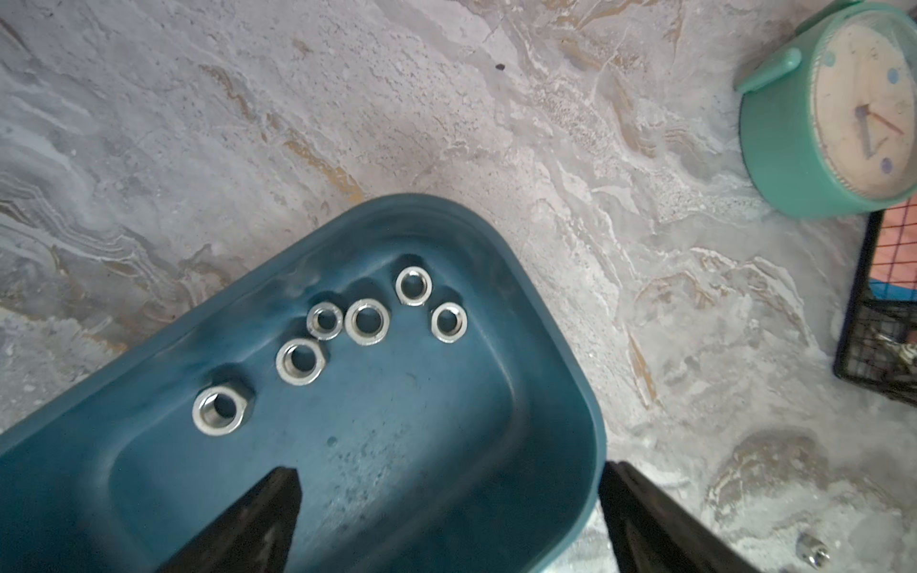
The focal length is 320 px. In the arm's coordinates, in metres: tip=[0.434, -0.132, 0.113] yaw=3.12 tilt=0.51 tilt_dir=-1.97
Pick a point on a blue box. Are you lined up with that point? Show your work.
Blue box: at (555, 342)
Spot straight below the gripper: (417, 384)
Offset right in the image ≈ 0.053 m
Offset up in the image ≈ 0.031 m
Image right, in the arm's axes = (cos(yaw), sin(yaw)) = (cos(3.12), sin(3.12)) = (-1.000, 0.022)
Image up, in the arm's axes = (-sin(yaw), cos(yaw)) = (-0.022, -1.000)
Move = offset right × image right + offset up × image up = 0.053 × (-1.000, 0.022) + 0.031 × (-0.022, -1.000) = (-0.054, -0.030) m
New position = tip + move = (0.434, -0.132) + (-0.054, -0.030) = (0.380, -0.162) m
Length of the move = √((-0.054)² + (-0.030)²) = 0.062 m
Lined up (within 0.02 m)? 0.062 ≥ 0.02, so no
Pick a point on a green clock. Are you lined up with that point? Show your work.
Green clock: at (818, 124)
Spot straight below the gripper: (417, 384)
Offset right in the image ≈ 0.241 m
Offset up in the image ≈ 0.147 m
Image right, in the arm's axes = (cos(yaw), sin(yaw)) = (cos(3.12), sin(3.12)) = (-1.000, 0.022)
Image up, in the arm's axes = (-sin(yaw), cos(yaw)) = (-0.022, -1.000)
Move = offset right × image right + offset up × image up = 0.241 × (-1.000, 0.022) + 0.147 × (-0.022, -1.000) = (-0.244, -0.142) m
New position = tip + move = (0.434, -0.132) + (-0.244, -0.142) = (0.190, -0.274) m
Length of the move = √((-0.244)² + (-0.142)²) = 0.282 m
Lined up (within 0.02 m)? 0.282 ≥ 0.02, so no
